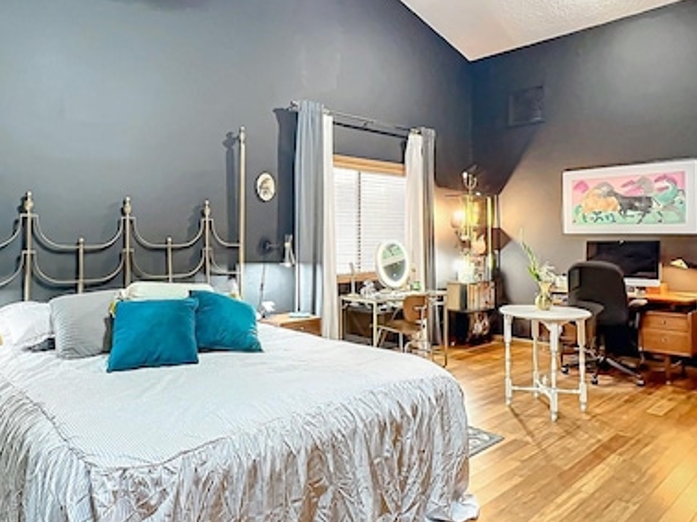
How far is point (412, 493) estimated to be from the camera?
2260 mm

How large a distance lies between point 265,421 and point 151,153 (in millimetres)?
2590

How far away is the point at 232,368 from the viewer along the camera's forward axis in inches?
90.3

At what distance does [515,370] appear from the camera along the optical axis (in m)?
5.20

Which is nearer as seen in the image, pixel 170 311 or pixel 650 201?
pixel 170 311

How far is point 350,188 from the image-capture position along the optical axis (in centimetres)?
526

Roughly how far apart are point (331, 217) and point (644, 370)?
338cm

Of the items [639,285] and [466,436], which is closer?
[466,436]

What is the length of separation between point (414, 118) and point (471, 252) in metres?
1.77

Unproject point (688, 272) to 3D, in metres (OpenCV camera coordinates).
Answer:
(3.22, 0.10, 5.28)

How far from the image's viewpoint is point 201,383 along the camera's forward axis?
2.04 meters

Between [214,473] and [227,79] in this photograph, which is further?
[227,79]

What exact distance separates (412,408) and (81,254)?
2.42 meters

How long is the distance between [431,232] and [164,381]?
426 centimetres

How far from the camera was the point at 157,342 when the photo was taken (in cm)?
232

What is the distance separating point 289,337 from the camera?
3.08 meters

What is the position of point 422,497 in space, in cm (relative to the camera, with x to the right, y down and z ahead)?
(30, 103, 231)

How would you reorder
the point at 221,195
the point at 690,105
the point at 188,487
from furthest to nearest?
the point at 690,105 → the point at 221,195 → the point at 188,487

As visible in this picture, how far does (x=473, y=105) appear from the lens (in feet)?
22.4

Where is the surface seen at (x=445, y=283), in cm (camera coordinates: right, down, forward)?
(113, 27, 633)

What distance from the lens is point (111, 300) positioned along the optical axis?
2645 millimetres

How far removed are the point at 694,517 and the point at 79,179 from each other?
393 cm

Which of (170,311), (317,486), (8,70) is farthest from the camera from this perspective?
(8,70)
